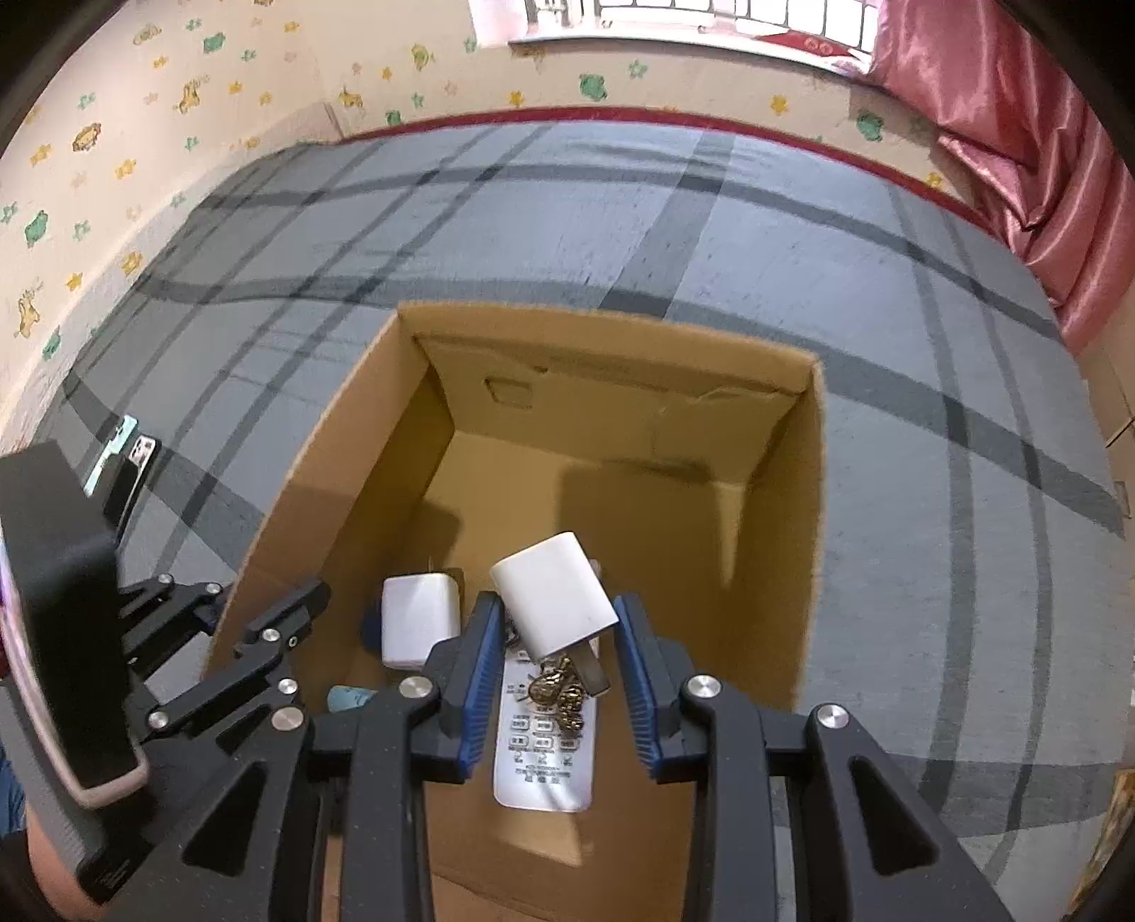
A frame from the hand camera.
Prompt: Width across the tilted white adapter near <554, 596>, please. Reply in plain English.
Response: 2.6 centimetres

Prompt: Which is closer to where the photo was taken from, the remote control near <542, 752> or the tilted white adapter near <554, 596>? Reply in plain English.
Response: The tilted white adapter is nearer the lens.

